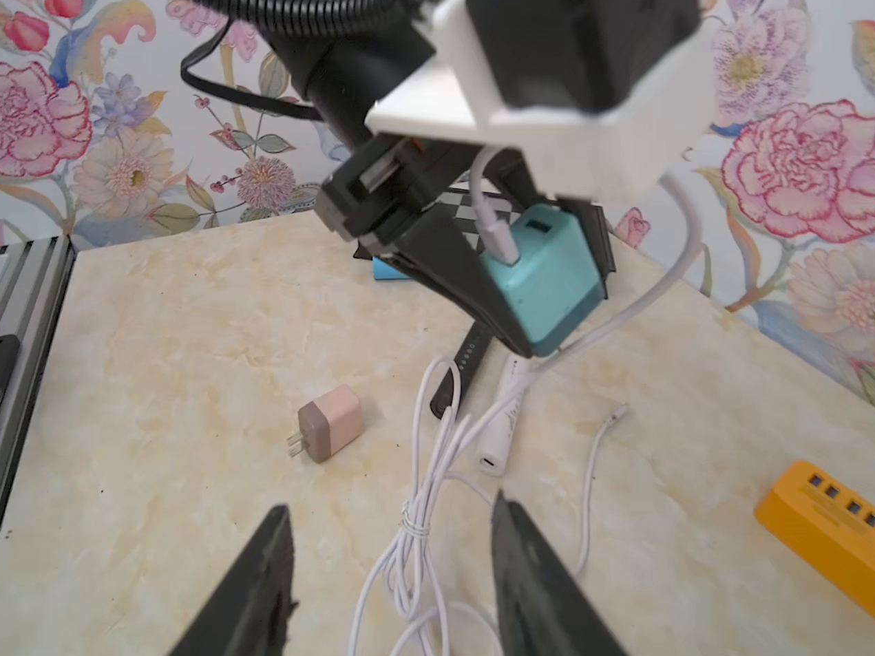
Query: If a tool sits on the right side of the pink plug adapter in the camera's view and pushes it sideways, will the pink plug adapter move away from the gripper?
Result: yes
Query: After turning this image a quarter turn clockwise, is the teal charger block at pixel (x=543, y=276) above or below the pink plug adapter?
Result: below
Query: Printing this photo line by line beginning at the top, would the teal charger block at pixel (x=543, y=276) start printing later than the pink plug adapter?
Result: no
Query: When painting this scene from back to front, would the teal charger block at pixel (x=543, y=276) be painted after the pink plug adapter?
Result: yes
Query: If the camera may only move in a straight line, which of the teal charger block at pixel (x=543, y=276) or the pink plug adapter is the longer trip to bump?
Result: the pink plug adapter
